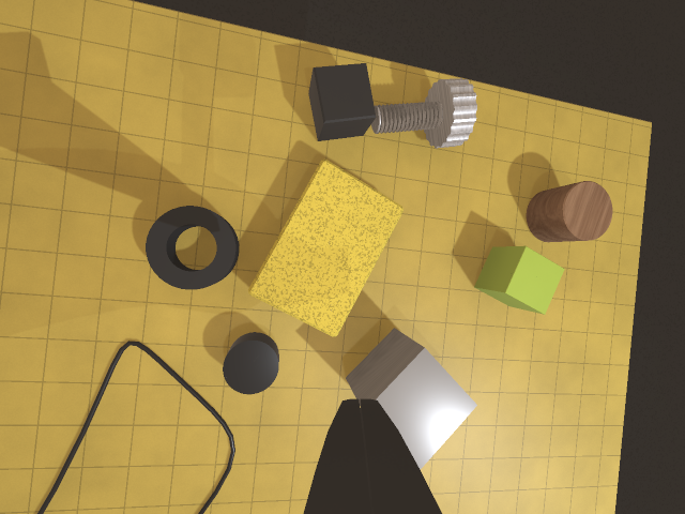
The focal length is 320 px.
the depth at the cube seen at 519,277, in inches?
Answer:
9.5
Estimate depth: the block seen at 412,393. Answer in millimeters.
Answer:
207
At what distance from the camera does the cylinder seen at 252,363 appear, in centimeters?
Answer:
22.0
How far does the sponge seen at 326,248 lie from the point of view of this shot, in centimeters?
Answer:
22.6
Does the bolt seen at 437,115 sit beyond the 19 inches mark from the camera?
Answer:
No
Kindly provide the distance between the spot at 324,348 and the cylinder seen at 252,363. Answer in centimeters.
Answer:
5.9
